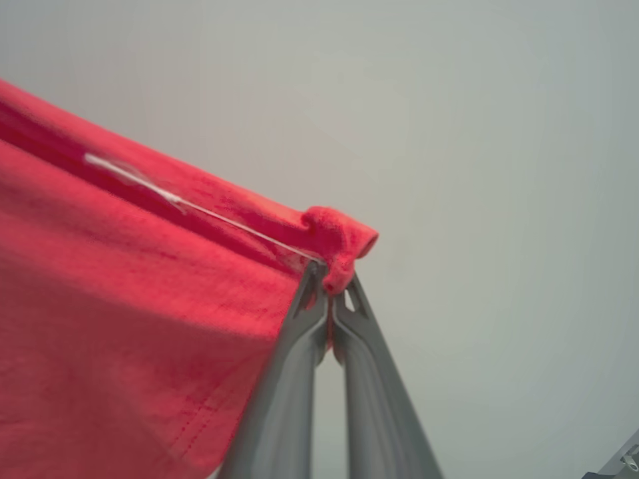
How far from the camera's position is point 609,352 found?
1.124 ft

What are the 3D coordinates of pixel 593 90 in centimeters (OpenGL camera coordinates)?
(21.2, 11.6, -24.5)

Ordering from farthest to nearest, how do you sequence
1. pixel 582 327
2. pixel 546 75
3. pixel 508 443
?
pixel 508 443 → pixel 582 327 → pixel 546 75

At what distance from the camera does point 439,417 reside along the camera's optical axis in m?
0.396

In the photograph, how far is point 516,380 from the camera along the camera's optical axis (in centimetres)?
36.6

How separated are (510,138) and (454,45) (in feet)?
0.282

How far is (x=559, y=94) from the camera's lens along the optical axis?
248 mm

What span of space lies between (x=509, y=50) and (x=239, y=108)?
8.31 inches

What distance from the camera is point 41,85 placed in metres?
0.267

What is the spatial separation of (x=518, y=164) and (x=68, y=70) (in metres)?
0.383

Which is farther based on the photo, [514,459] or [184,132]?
[514,459]

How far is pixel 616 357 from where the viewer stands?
13.61 inches

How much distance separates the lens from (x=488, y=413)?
38.9cm

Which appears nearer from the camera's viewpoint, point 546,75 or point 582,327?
point 546,75

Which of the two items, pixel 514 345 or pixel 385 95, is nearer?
pixel 385 95

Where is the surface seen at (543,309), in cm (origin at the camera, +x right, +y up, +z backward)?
(22.6, -7.1, -32.6)

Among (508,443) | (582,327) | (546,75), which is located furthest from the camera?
(508,443)

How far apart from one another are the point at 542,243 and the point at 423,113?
165 millimetres

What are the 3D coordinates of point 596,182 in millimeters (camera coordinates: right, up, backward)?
(236, 49, -273)

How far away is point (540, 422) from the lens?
15.38 inches

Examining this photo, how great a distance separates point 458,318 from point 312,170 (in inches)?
8.34

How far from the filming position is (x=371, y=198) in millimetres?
290

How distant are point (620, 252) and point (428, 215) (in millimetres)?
185
